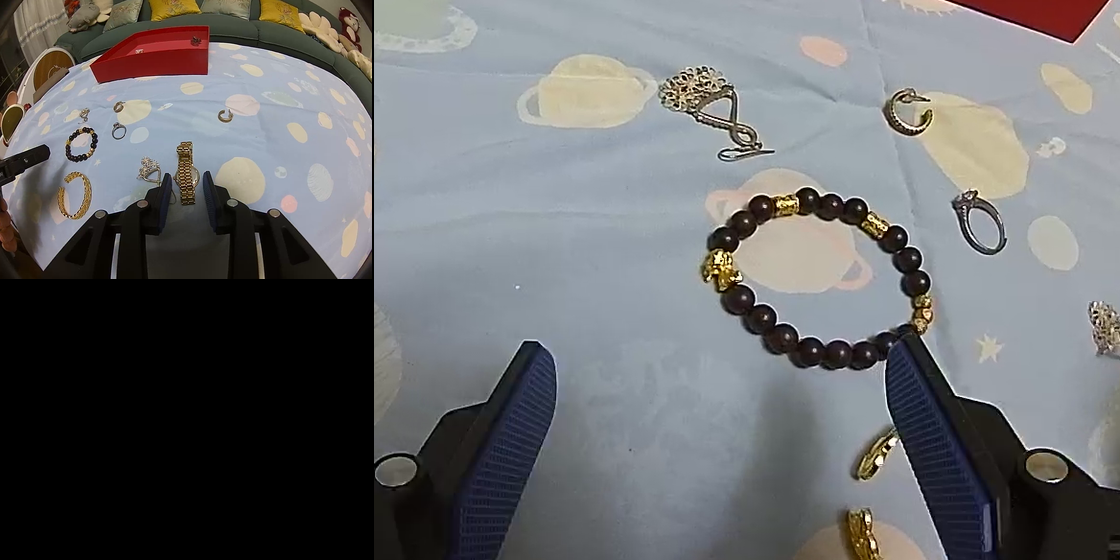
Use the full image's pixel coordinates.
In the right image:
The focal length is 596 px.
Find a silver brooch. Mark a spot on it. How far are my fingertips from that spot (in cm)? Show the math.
Where the fingertips would meet: pixel (722, 356), depth ≈ 13.1 cm
Silver brooch: pixel (712, 102), depth ≈ 19.6 cm
Forward = object depth - fingertip depth = 19.6 - 13.1 = 6.5 cm
Right of the fingertips ≈ -0.4 cm
Down from the fingertips ≈ -6.7 cm
Distance = √(forward² + right² + down²) = √(6.5² + (-0.4)² + (-6.7)²) = 9.3 cm
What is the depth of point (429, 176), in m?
0.156
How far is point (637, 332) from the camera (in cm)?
14.9
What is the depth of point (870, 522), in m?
0.130
